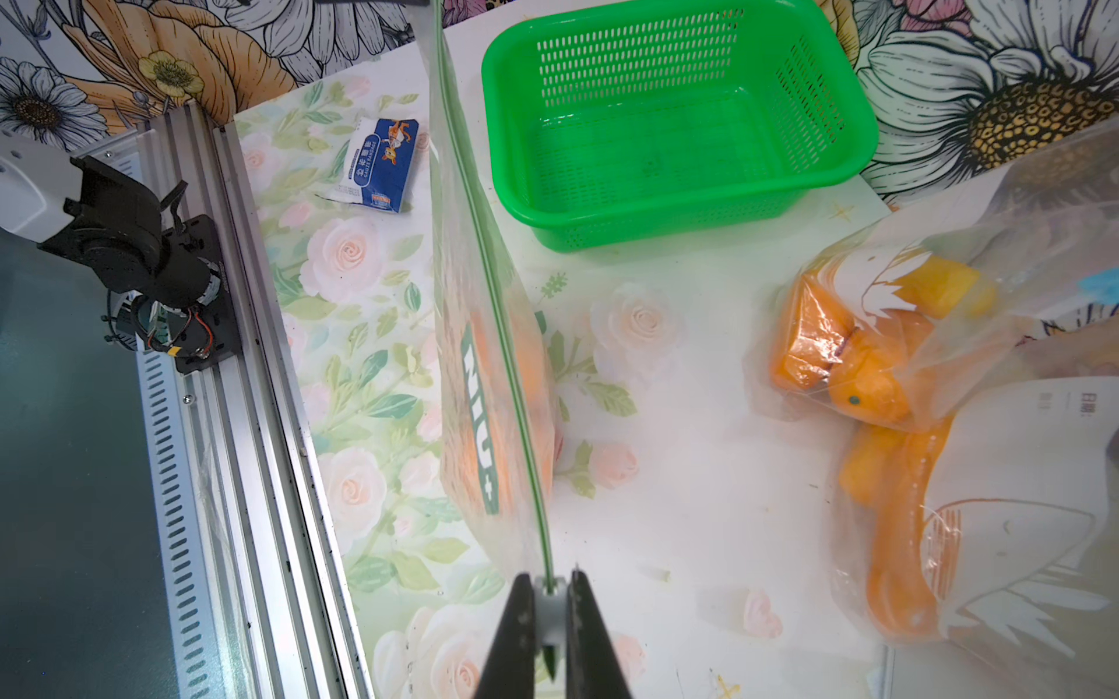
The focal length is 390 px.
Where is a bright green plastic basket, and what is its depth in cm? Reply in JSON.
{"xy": [670, 115], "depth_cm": 50.5}
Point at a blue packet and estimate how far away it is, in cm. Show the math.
Pixel: (382, 141)
Edges: (363, 204), (383, 118)
Span in the image = √((383 − 363)² + (204 − 118)²) = 88 px
True span ≈ 10.5 cm
Distance = focal length × true span / span in the image = 390 × 10.5 / 88 = 46.5 cm
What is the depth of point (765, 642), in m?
0.34
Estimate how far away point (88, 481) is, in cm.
41.4
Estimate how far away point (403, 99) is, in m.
0.54
